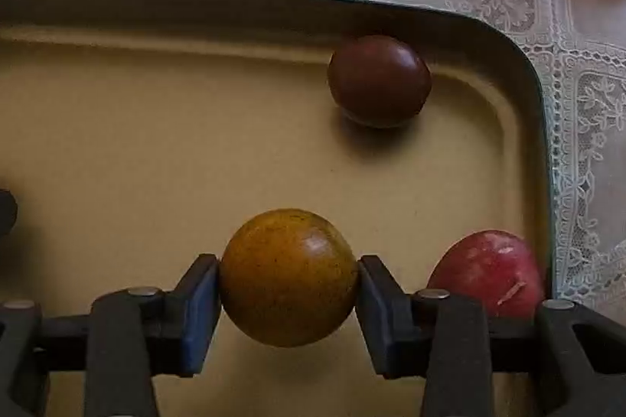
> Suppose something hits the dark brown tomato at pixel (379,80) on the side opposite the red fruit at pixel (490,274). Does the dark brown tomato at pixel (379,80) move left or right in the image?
right
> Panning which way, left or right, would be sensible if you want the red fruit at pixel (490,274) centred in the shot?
right
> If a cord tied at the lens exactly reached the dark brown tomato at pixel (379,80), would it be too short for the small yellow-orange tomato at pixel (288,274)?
no
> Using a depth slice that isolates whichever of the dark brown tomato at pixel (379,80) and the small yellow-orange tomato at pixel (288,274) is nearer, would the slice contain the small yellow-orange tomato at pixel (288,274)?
yes
